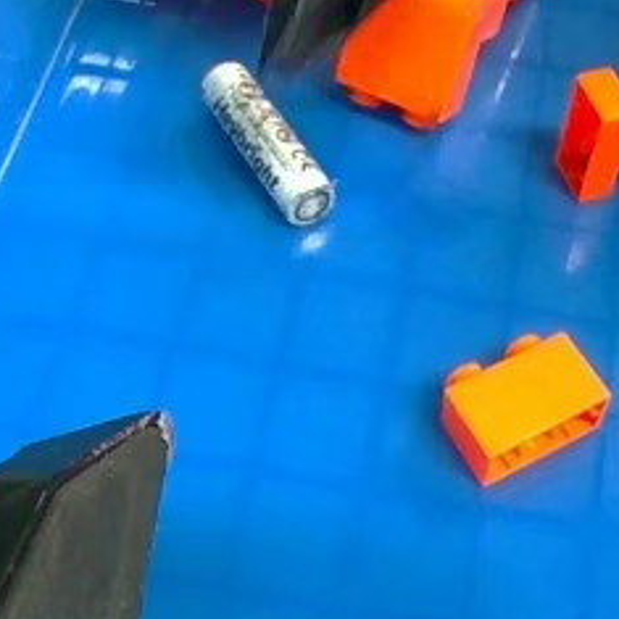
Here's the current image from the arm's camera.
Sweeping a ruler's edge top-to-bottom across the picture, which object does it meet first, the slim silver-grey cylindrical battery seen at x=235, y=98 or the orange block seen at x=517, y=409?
The slim silver-grey cylindrical battery.
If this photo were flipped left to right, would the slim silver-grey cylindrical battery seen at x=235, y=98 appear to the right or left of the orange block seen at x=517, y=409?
Right.
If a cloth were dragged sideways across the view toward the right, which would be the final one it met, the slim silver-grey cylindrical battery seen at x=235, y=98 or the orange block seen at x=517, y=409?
The orange block.
